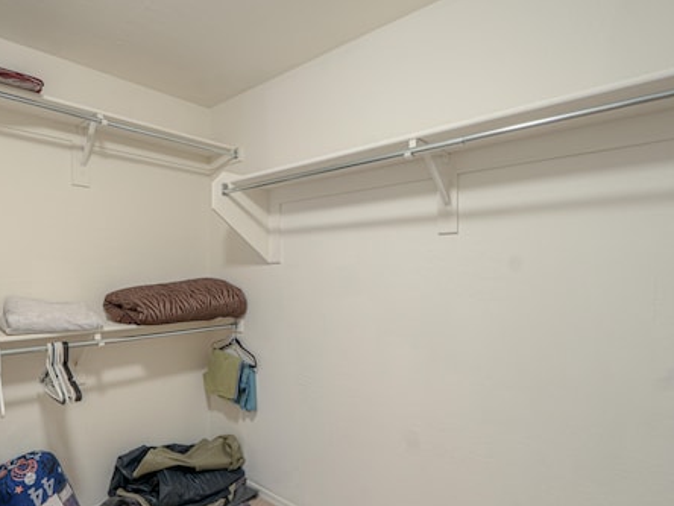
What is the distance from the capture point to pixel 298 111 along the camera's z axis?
2322mm

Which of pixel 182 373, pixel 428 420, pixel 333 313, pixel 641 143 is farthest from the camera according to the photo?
pixel 182 373

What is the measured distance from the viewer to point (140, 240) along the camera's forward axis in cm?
250

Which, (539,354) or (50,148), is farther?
(50,148)

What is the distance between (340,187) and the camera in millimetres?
2126

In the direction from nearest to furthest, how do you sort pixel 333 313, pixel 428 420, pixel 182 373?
1. pixel 428 420
2. pixel 333 313
3. pixel 182 373

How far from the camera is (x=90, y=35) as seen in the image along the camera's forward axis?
2024mm

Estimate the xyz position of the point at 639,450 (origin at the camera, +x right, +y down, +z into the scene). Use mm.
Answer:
(903, 591, 1317)

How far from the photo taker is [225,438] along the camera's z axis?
254 cm

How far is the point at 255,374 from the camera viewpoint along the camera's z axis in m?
2.50

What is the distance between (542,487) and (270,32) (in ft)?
6.97

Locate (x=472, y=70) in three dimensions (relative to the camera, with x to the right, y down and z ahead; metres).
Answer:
(0.51, -0.68, 1.70)

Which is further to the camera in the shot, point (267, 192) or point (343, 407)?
point (267, 192)

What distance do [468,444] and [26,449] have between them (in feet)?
6.73

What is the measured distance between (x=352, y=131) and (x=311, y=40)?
1.53 feet

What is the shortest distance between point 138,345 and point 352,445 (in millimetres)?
1334

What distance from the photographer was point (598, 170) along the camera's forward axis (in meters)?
1.43

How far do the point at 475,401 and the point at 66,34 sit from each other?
2378 millimetres

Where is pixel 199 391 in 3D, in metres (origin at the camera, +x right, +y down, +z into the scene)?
(-0.87, 0.88, 2.72)

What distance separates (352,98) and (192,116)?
4.02 ft

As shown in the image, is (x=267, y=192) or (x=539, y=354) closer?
(x=539, y=354)

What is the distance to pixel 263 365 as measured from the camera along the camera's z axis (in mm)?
2463

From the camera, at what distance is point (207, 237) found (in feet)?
9.28
